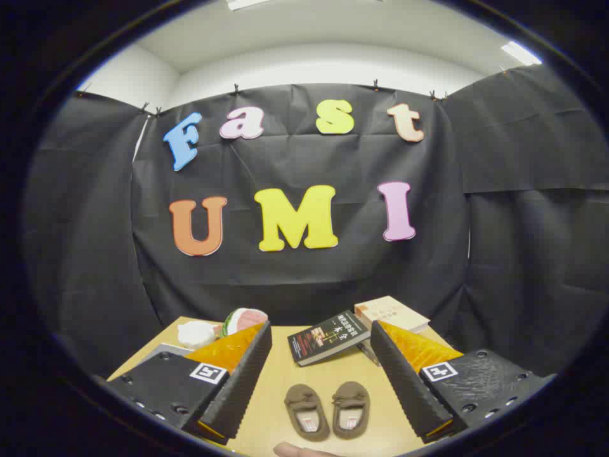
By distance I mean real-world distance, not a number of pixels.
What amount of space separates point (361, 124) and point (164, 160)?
44.70 inches

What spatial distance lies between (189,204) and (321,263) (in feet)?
2.434

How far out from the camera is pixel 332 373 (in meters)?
0.454

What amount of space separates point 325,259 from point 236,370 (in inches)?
32.69

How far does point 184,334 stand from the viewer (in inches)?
21.00

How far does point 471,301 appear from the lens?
0.732 meters

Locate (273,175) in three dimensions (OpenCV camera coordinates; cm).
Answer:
(-14.5, -27.7, 90.4)

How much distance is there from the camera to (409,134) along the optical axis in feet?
2.830

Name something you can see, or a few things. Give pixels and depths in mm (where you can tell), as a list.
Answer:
- dark-covered book (327, 337): 568 mm
- wooden worktop (276, 387)

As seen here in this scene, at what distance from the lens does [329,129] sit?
0.901 metres

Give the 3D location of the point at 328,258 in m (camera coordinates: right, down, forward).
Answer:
(0.106, 0.149, 0.890)

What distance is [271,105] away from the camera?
0.917 m

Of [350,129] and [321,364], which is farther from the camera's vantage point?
[350,129]

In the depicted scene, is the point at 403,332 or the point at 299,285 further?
the point at 299,285

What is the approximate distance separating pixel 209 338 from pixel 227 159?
909 mm

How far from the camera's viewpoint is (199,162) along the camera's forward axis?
0.927m

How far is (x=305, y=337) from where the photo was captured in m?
0.607

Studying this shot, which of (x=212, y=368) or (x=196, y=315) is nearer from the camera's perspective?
(x=212, y=368)
